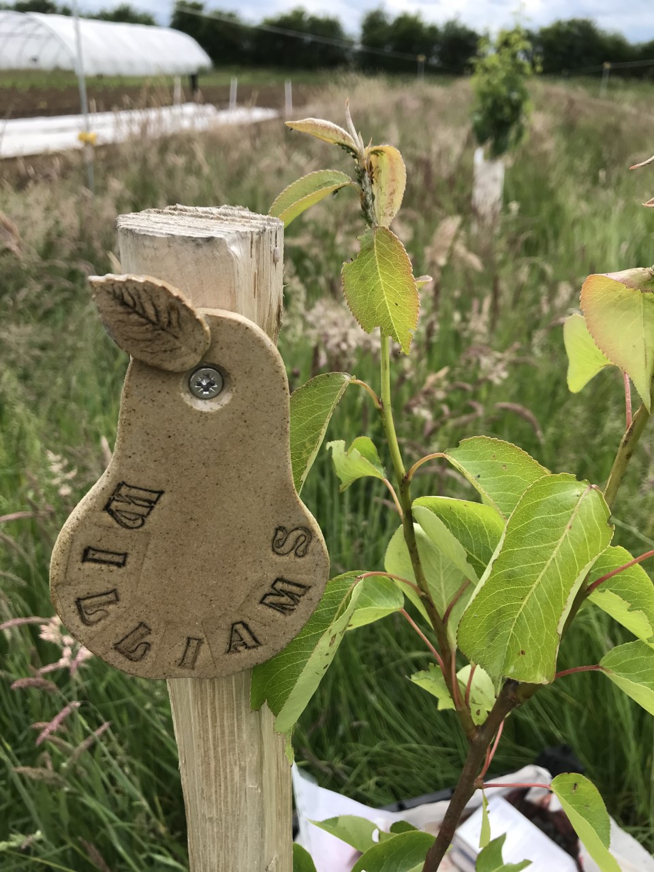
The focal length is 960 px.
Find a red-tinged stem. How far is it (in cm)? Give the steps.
Location: (393, 578)
Edges: (364, 572), (424, 594)
Size in pixels = √((424 - 364)² + (594 - 572)²) = 64 px
Real size ≈ 2.0 cm
Distance = focal length × real size / size in pixels = 960 × 2.0 / 64 = 30.0 cm
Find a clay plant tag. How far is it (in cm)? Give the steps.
Location: (190, 499)
Edges: (183, 296), (190, 673)
Size in pixels = √((190 - 183)² + (673 - 296)²) = 377 px
Real size ≈ 10.0 cm
Distance = focal length × real size / size in pixels = 960 × 10.0 / 377 = 25.5 cm
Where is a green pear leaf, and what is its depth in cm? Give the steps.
Location: (535, 579)
Edges: (491, 676), (578, 481)
Size in pixels = √((578 - 491)² + (676 - 481)²) = 214 px
Real size ≈ 5.4 cm
Distance = focal length × real size / size in pixels = 960 × 5.4 / 214 = 24.2 cm
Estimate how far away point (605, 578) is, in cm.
27.3
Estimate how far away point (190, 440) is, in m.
0.244
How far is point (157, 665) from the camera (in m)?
0.266
